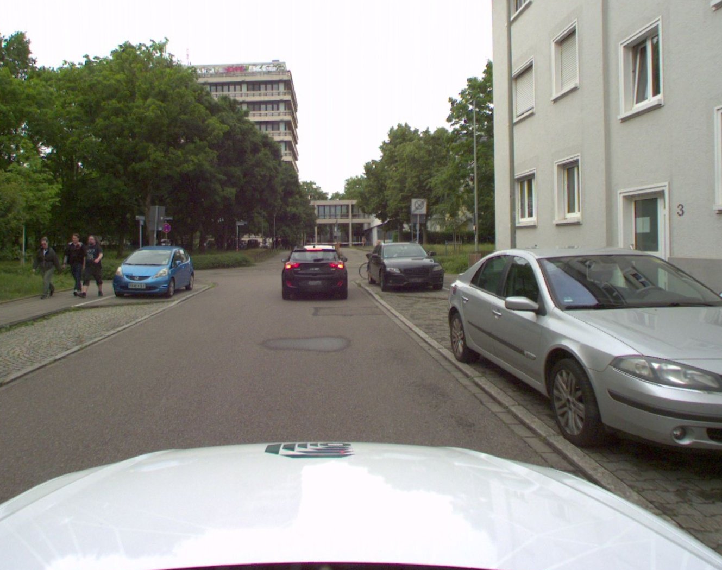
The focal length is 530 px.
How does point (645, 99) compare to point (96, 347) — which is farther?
point (645, 99)

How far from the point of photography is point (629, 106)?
11123 millimetres

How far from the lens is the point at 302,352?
739cm

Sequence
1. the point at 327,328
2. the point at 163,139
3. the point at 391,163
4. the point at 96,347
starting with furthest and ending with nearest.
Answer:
the point at 391,163 > the point at 163,139 > the point at 327,328 > the point at 96,347

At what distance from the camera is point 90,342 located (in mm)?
8601

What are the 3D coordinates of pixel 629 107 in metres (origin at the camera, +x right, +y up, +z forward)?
(5.38, 3.58, 11.15)

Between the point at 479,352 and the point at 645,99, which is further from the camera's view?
the point at 645,99

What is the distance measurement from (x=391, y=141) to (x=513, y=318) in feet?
187

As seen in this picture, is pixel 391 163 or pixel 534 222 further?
pixel 391 163

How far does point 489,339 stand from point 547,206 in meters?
9.81

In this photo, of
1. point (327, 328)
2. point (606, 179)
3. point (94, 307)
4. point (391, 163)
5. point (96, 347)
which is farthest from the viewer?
point (391, 163)

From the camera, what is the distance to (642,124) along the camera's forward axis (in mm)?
10594

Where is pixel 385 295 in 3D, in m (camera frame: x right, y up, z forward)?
(0.63, -0.26, 14.80)

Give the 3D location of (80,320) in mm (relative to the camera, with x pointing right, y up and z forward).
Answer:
(-6082, -754, 10868)

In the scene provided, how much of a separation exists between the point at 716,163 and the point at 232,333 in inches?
319

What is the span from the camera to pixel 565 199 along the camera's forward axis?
45.5ft

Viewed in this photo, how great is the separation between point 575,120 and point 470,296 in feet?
27.8

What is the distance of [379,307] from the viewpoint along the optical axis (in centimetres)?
1238

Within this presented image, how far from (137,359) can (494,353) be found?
4656mm

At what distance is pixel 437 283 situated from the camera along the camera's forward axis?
51.3 feet

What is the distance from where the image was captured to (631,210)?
11404mm

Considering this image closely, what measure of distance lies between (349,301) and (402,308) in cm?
185

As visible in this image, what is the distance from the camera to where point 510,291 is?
5.54m
